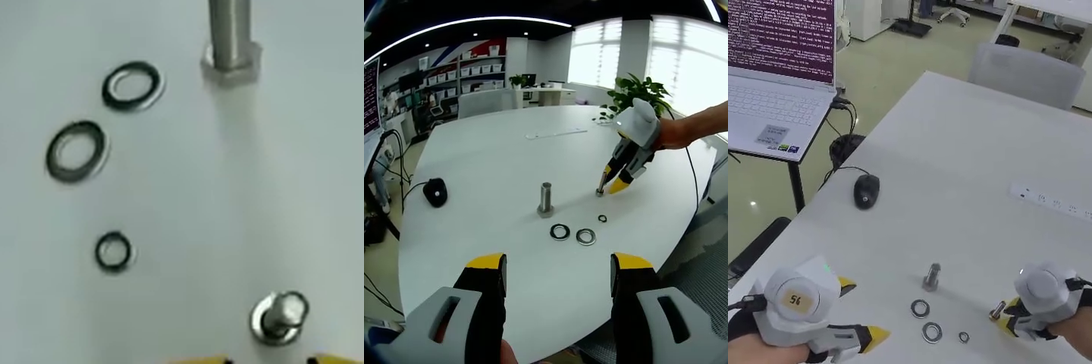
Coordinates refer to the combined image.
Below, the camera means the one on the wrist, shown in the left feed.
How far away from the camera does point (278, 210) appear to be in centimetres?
15.8

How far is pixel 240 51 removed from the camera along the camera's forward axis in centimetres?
17.6

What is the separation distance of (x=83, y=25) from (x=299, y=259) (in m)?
0.205

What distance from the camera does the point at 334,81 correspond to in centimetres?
18.3

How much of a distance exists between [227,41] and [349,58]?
0.247ft

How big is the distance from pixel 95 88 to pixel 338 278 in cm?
16.2

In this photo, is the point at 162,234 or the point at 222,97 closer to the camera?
the point at 162,234

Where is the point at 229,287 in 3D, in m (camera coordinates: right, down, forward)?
(0.019, 0.043, 0.147)

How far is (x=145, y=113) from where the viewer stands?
0.632 feet

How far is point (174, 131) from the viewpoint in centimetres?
18.4

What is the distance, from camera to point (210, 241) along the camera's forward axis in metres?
0.157

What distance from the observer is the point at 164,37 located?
0.217 meters

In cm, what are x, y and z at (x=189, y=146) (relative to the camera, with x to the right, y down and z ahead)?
(0.3, -1.7, 17.9)

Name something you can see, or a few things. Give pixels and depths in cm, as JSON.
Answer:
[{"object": "small washer", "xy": [111, 252], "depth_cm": 16.2}, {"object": "large bolt", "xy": [227, 14], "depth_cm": 15.5}, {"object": "small bolt", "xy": [282, 319], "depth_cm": 13.5}]

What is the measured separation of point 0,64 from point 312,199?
0.743ft

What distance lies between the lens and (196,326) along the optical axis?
0.468 ft

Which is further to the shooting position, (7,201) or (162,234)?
(7,201)

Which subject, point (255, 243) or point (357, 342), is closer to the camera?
point (357, 342)
